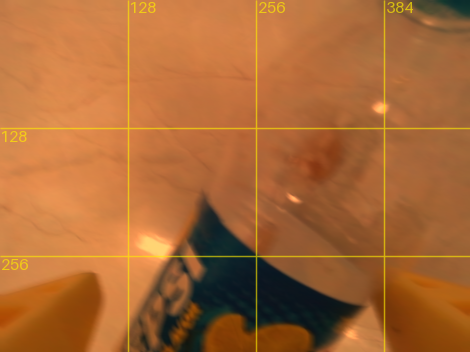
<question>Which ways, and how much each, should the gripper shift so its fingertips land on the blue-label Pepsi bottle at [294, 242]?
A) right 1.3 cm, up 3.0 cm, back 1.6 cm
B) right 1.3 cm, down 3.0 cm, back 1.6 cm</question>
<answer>A</answer>
